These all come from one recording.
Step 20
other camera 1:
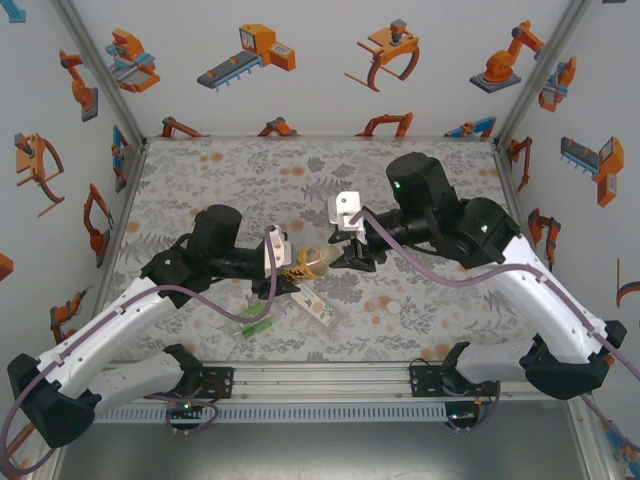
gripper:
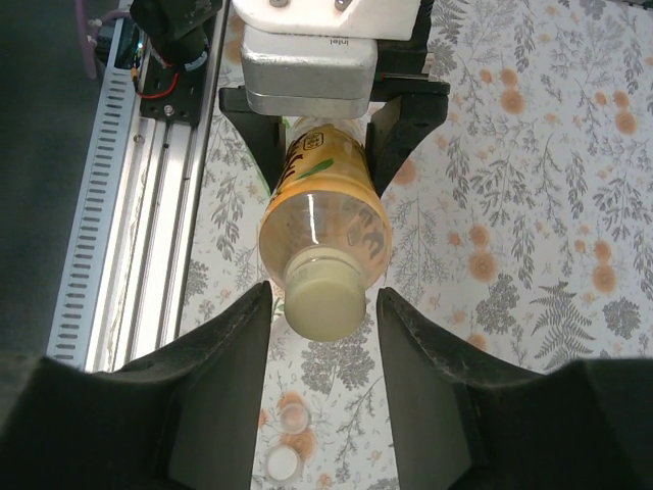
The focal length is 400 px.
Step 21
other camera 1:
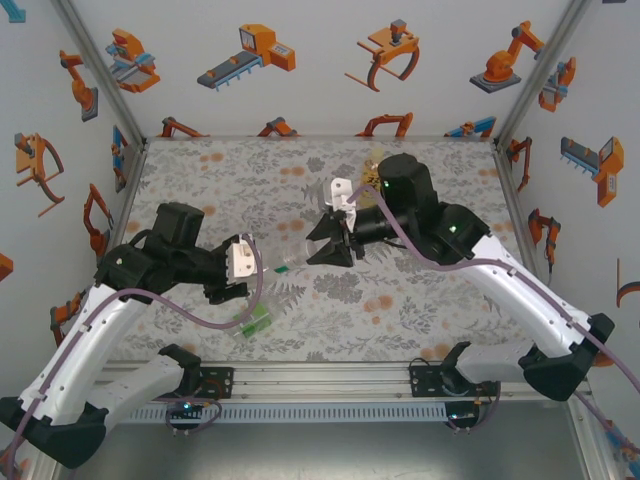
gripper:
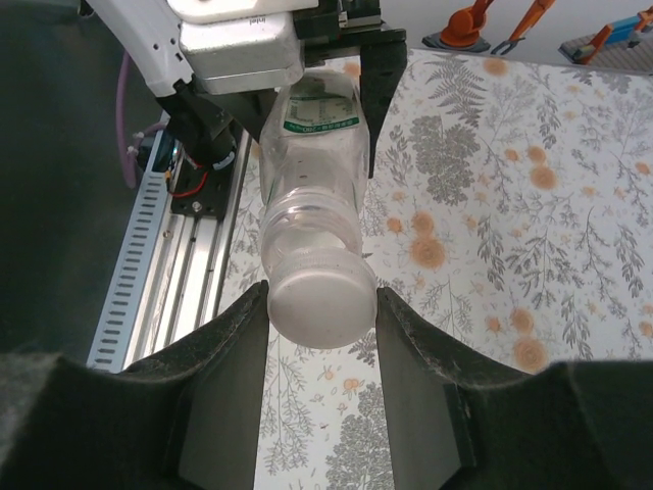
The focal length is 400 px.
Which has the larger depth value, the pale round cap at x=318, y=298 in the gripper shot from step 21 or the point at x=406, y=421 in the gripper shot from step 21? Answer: pale round cap at x=318, y=298 in the gripper shot from step 21
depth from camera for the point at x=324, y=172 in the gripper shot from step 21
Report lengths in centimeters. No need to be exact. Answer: 18
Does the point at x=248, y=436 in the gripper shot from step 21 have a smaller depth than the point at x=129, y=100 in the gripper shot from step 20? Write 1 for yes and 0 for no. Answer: 1
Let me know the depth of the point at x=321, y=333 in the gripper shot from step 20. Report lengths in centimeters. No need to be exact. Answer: 15
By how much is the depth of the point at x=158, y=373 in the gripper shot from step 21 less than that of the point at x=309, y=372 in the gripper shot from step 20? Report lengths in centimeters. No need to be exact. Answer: 41
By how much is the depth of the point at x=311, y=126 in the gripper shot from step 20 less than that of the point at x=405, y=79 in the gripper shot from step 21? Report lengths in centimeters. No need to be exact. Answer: 41
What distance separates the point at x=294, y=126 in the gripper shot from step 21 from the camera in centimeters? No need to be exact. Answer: 20
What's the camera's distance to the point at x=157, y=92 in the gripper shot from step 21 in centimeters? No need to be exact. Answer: 42
